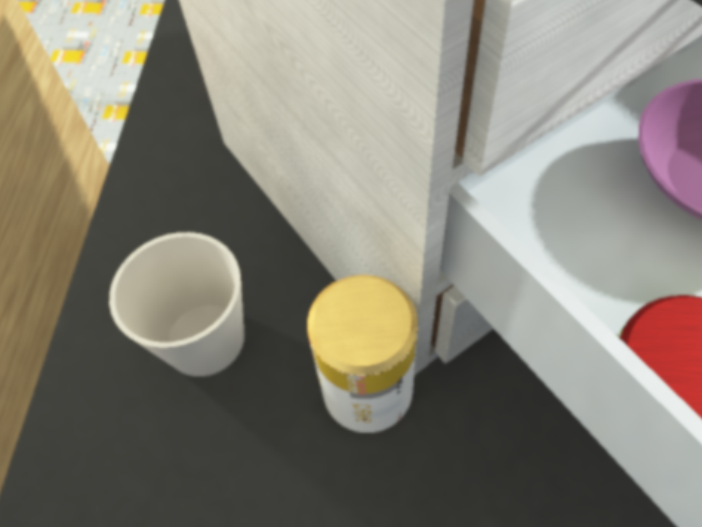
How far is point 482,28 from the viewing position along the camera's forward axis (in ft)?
0.793

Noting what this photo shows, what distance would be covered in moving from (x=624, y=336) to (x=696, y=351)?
36 mm

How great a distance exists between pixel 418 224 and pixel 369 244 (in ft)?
0.298

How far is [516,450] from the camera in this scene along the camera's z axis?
1.574 feet

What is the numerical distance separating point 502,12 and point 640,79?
0.302 m

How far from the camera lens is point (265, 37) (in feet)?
1.254

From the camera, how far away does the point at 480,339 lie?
523mm

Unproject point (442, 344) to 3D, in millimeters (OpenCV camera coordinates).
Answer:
(65, 58, 481)

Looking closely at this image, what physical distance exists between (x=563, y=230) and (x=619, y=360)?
14.1 cm

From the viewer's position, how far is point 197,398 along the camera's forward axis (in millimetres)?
512

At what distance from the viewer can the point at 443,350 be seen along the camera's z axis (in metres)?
0.485

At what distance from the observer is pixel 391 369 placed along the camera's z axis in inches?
15.51

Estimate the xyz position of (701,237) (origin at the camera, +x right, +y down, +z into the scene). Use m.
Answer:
(0.219, -0.016, 0.411)

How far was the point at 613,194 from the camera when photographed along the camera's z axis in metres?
0.430

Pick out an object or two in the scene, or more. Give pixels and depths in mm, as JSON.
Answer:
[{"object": "can", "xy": [365, 351], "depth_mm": 392}, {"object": "cup", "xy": [182, 302], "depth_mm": 535}]
